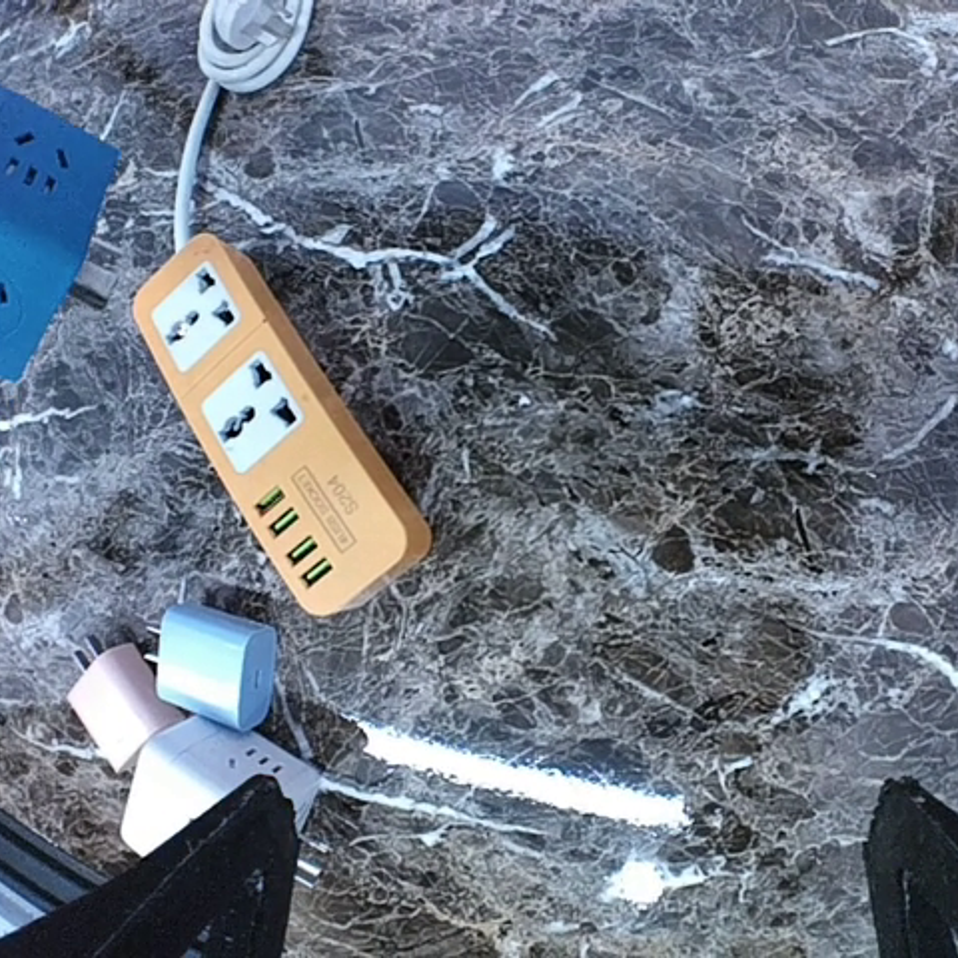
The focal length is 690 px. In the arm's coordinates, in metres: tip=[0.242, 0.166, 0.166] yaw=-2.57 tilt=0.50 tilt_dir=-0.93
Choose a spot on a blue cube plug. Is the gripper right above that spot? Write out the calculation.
Blue cube plug: pixel (34, 174)
Spot straight below the gripper: (601, 643)
Offset right in the picture ~ -0.148 m
Offset up in the picture ~ 0.137 m
Picture right, in the arm's axes = (cos(yaw), sin(yaw)) = (cos(-2.57), sin(-2.57)) = (-0.841, -0.541)
Picture up, in the arm's axes = (-sin(yaw), cos(yaw)) = (0.541, -0.841)
Move = offset right * picture right + offset up * picture up = -0.148 * (-0.841, -0.541) + 0.137 * (0.541, -0.841) = (0.199, -0.035) m
Target = tip + move = (0.242, 0.166) + (0.199, -0.035) = (0.441, 0.131) m
Distance to move = sqrt(0.199**2 + (-0.035)**2) = 0.202 m
Lined up (within 0.02 m)? 0.202 >= 0.02, so no
